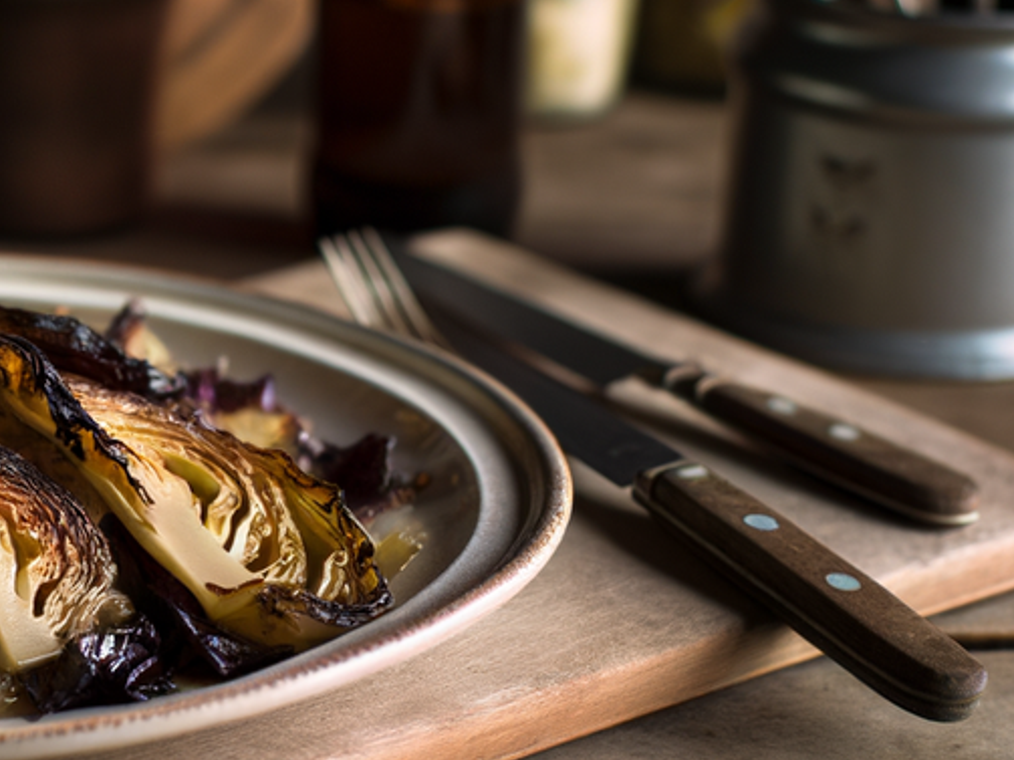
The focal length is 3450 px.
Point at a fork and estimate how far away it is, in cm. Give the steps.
Position in the image: (694, 507)
Edge pixels: (321, 240), (976, 704)
Size in pixels = √((976 - 321)² + (704 - 240)²) = 803 px
True size ≈ 15.7 cm
Depth = focal length · true size / size in pixels = 3450 · 15.7 / 803 = 67.5 cm
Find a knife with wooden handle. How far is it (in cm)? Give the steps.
Position in the image: (714, 400)
Edge pixels: (404, 269), (972, 507)
Size in pixels = √((972 - 404)² + (507 - 269)²) = 616 px
True size ≈ 13.4 cm
Depth = focal length · true size / size in pixels = 3450 · 13.4 / 616 = 75.0 cm
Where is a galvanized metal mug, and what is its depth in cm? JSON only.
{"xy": [944, 188], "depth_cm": 82.3}
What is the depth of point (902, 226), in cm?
83.1
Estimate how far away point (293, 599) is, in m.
0.622
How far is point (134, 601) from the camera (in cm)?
63.6
